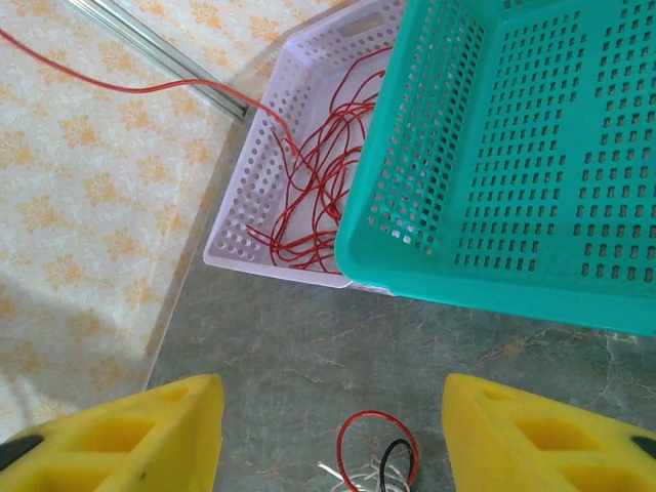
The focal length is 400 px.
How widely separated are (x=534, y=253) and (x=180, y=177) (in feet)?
2.091

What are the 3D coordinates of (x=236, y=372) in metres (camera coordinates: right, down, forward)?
(-0.120, 0.163, 0.501)

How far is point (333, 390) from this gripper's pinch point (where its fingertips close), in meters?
0.320

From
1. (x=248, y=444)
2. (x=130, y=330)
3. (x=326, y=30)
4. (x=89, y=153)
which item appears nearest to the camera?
(x=248, y=444)

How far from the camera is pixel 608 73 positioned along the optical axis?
1.061ft

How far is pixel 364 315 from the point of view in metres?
0.403

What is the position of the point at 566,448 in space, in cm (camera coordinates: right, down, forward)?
(4.1, 3.6, 7.0)

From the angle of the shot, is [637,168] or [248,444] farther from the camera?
[248,444]

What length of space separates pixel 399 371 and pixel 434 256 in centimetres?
10.7

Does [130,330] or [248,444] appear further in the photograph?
[130,330]

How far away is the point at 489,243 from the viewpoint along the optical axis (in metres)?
0.340

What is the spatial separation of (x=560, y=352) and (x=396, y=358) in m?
0.134

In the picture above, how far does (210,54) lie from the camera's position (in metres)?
0.686

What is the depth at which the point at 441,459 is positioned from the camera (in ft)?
1.000

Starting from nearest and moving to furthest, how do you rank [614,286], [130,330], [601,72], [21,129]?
[614,286] < [601,72] < [21,129] < [130,330]

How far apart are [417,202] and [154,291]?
562 mm

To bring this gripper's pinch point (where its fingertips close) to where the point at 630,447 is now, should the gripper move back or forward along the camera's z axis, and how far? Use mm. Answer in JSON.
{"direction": "back", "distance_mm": 33}

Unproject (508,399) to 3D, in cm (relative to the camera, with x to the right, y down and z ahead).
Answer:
(3.4, 3.0, 7.6)

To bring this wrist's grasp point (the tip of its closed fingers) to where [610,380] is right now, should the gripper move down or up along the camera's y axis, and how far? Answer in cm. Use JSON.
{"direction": "down", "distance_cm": 5.3}

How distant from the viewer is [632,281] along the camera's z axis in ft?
0.865

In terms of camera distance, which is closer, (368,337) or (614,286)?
(614,286)

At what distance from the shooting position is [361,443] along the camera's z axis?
35.4 centimetres

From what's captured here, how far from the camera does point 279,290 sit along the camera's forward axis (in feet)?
1.653

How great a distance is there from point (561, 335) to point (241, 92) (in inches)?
27.27

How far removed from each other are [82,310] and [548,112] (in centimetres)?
70.2

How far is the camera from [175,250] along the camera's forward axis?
75.0cm

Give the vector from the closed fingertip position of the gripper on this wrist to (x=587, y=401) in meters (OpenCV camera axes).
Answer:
(0.166, 0.068, 0.165)
